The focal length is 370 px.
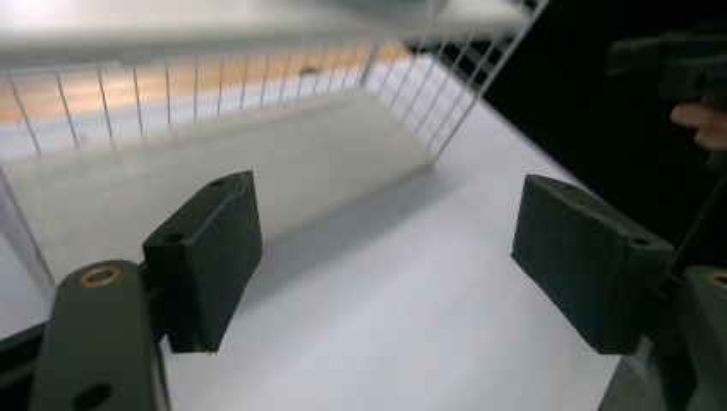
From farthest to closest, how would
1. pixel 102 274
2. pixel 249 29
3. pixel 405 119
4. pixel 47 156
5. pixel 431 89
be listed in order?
pixel 431 89 > pixel 405 119 > pixel 47 156 > pixel 249 29 > pixel 102 274

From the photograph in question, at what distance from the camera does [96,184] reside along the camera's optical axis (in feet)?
0.972

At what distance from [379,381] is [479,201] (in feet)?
0.895

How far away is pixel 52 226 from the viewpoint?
0.863ft

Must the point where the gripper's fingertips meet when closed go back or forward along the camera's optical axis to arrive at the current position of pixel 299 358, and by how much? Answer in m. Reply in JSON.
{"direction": "forward", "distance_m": 0.164}

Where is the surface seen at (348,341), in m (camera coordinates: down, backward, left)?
(0.111, -0.299, 0.010)

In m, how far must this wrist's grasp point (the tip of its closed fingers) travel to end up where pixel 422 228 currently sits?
0.305

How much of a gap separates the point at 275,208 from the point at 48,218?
0.543ft

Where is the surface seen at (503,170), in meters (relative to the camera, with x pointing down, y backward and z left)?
(-0.051, -0.543, -0.207)

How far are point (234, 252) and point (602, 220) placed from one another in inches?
3.24

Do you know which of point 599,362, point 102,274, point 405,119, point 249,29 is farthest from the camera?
point 405,119

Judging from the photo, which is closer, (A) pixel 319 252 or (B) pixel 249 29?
(B) pixel 249 29

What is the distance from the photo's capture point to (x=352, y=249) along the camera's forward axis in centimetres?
36.0

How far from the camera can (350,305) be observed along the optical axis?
1.051 ft

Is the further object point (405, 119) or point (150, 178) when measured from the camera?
point (405, 119)

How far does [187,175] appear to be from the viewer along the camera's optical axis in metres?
0.331

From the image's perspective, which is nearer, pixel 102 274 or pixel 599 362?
pixel 102 274

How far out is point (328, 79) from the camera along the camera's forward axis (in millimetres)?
516

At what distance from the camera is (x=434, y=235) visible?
41.1cm

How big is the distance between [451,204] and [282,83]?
0.264m

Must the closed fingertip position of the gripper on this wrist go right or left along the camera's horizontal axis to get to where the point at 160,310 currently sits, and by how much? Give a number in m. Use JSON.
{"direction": "left", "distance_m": 0.048}

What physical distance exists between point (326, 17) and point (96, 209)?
0.230m

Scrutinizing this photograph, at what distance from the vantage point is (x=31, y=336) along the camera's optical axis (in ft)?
0.198

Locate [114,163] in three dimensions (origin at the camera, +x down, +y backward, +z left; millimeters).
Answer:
(-35, -313, 210)

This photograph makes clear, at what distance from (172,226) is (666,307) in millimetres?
96

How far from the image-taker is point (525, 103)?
28.68 inches

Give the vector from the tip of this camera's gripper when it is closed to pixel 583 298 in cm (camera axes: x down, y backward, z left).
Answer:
(1.4, 3.1, -3.9)
